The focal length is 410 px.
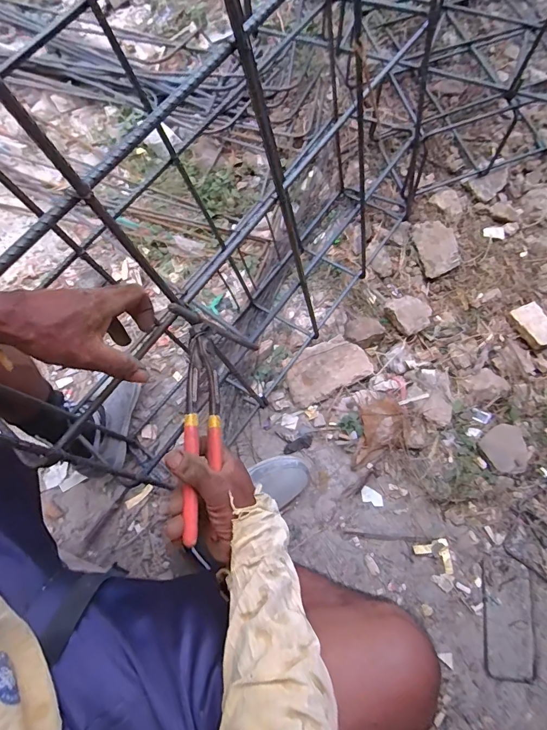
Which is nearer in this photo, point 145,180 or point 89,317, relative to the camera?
point 89,317

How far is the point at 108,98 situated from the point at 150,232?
0.43 m

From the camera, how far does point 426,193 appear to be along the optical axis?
3.227 feet

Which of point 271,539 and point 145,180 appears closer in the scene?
point 271,539

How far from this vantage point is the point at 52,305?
0.35 m

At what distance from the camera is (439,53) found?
44.70 inches

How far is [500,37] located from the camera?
1.12m

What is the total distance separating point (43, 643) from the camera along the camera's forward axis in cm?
35.0

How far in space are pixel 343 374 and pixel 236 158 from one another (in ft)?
2.04

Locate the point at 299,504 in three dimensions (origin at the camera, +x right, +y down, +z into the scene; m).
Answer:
(0.052, 0.273, 0.800)

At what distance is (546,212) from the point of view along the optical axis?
966 mm

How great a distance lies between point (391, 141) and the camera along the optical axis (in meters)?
1.06

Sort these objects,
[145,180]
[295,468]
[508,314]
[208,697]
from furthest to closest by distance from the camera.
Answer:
1. [145,180]
2. [508,314]
3. [295,468]
4. [208,697]

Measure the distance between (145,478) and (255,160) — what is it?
82.0 cm

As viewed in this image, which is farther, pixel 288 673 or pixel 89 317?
pixel 89 317

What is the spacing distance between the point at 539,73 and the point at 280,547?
1.39 metres

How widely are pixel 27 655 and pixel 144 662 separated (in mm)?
100

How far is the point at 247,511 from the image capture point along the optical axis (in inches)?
15.09

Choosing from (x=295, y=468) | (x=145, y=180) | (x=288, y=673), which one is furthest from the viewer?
(x=145, y=180)

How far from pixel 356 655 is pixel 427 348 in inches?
25.96

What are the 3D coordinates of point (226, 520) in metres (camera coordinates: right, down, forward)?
(-0.044, 0.145, 0.382)

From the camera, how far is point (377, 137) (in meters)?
1.05

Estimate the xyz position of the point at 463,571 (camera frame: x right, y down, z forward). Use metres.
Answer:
(0.342, 0.372, 0.735)
